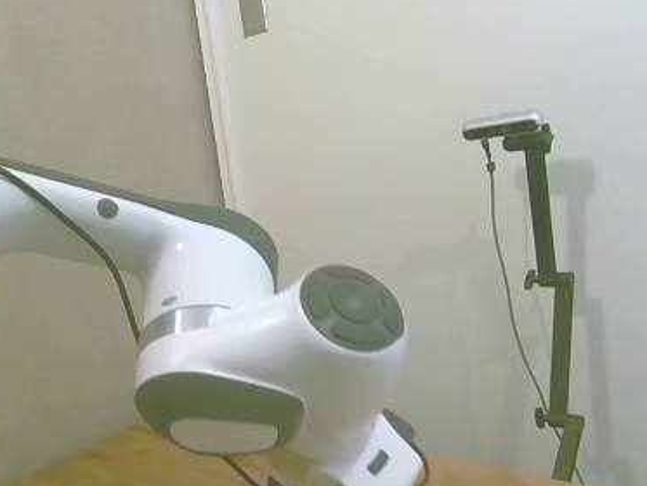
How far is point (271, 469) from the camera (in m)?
0.60
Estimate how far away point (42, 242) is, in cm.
45.8
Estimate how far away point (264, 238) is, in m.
0.50
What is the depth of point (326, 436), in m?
0.47
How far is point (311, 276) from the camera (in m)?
0.42
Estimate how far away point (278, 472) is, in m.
0.60
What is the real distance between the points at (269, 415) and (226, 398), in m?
0.03
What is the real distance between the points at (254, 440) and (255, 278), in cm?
11.1
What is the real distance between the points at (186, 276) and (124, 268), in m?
0.07
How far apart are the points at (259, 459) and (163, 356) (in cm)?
21.5
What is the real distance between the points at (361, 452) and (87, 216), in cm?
25.8
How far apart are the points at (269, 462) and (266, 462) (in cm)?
0.5
